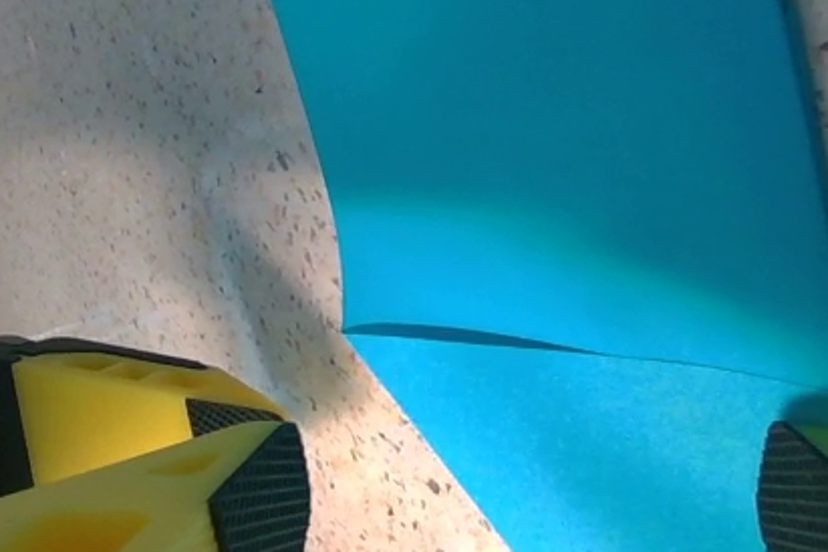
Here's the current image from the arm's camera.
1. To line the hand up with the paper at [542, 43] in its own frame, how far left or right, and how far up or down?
right: 0.1 centimeters, up: 4.1 centimeters
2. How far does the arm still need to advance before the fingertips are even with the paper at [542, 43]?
3.4 centimeters
